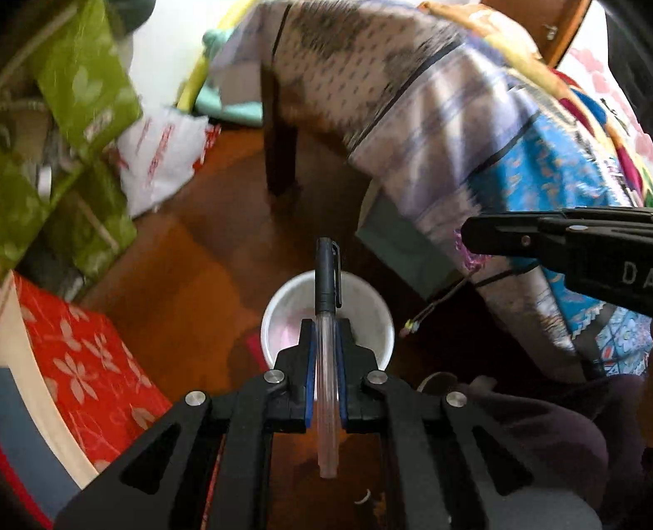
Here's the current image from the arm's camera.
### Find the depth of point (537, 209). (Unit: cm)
Approximately 18.8 cm

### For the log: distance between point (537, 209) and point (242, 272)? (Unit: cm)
Approximately 54.1 cm

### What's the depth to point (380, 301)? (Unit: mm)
Approximately 358 mm

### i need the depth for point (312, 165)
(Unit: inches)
Approximately 27.4 in

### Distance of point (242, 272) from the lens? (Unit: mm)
Approximately 547 mm

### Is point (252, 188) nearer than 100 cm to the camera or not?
Yes

